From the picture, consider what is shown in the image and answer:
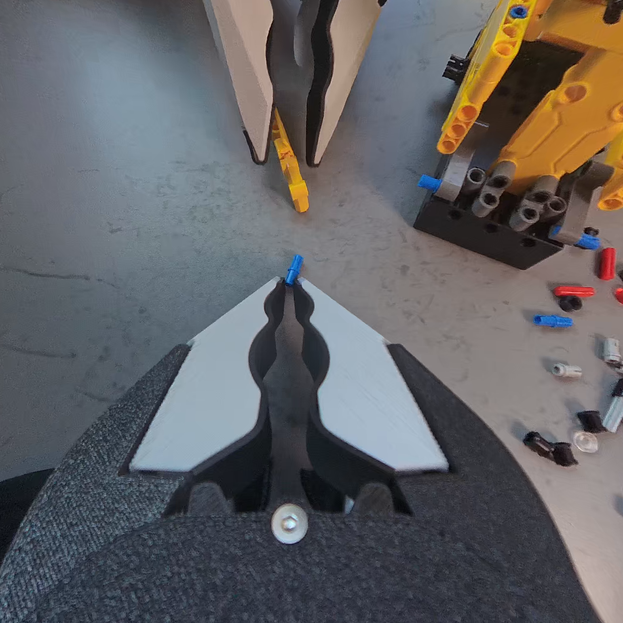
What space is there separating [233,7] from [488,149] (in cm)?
11.7

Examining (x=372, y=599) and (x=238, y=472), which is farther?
(x=238, y=472)

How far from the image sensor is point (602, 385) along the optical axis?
0.152m

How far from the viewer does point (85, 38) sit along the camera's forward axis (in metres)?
0.185

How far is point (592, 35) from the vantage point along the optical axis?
0.292 ft

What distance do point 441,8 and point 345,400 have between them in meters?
0.250

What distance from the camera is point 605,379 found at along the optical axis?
15.3 centimetres

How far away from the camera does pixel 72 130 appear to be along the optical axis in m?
0.170

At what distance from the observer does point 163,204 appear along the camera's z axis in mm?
163

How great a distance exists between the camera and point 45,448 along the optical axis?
5.20 inches

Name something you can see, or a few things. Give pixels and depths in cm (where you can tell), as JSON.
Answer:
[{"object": "blue pin", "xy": [293, 269], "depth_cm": 15.2}, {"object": "yellow model", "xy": [560, 63]}, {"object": "worktop", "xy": [73, 184], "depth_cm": 16.3}]

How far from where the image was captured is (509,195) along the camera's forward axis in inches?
5.66

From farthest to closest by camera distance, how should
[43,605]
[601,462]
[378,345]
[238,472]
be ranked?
[601,462], [378,345], [238,472], [43,605]

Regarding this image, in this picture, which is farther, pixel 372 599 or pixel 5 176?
pixel 5 176

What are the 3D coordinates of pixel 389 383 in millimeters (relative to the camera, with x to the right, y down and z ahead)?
(19, 18, 84)

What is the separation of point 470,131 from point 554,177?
36 millimetres

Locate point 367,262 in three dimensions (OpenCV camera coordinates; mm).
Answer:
(27, -24, 161)

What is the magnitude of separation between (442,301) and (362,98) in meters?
0.122
